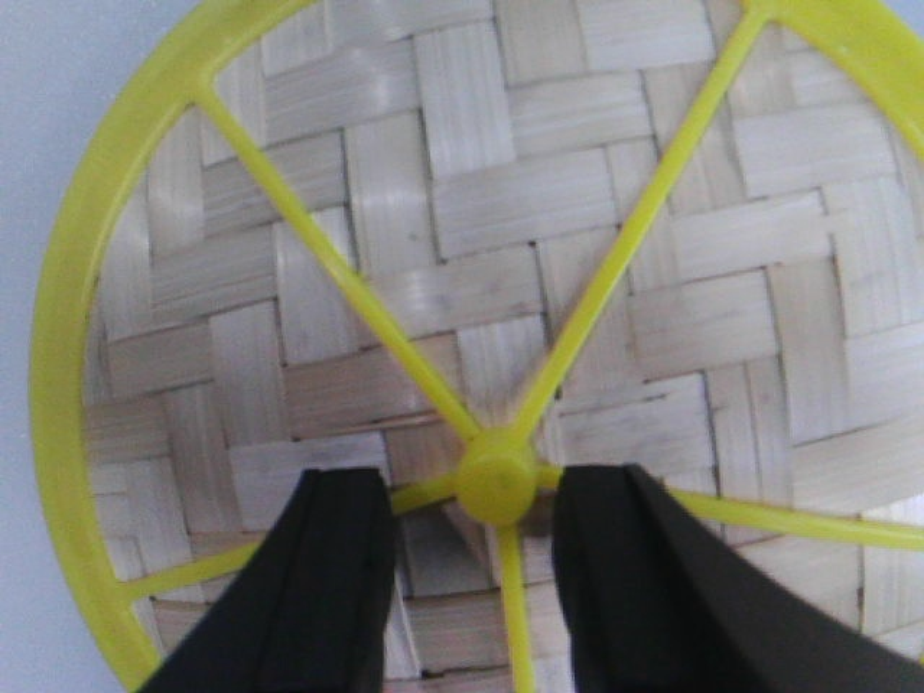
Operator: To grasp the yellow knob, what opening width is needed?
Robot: 14 mm.
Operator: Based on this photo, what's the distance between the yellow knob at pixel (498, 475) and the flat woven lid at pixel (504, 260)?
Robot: 40 mm.
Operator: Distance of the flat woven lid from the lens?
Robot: 134 mm.
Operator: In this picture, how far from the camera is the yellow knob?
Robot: 122 mm.
